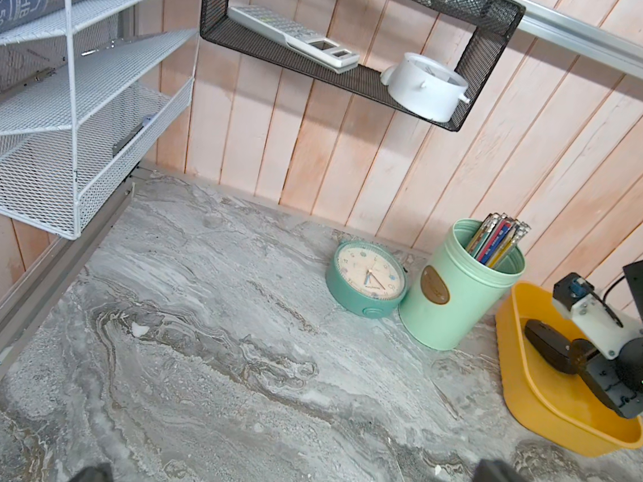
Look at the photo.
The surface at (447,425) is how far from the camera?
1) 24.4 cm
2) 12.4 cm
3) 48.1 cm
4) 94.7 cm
3)
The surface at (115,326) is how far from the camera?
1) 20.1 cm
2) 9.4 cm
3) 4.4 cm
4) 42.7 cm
4)
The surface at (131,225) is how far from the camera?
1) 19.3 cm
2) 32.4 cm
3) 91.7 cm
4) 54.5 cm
4)
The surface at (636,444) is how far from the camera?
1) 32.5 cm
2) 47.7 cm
2)
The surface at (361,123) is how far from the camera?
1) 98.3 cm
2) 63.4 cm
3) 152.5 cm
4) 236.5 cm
2)
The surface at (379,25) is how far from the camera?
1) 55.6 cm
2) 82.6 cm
1)
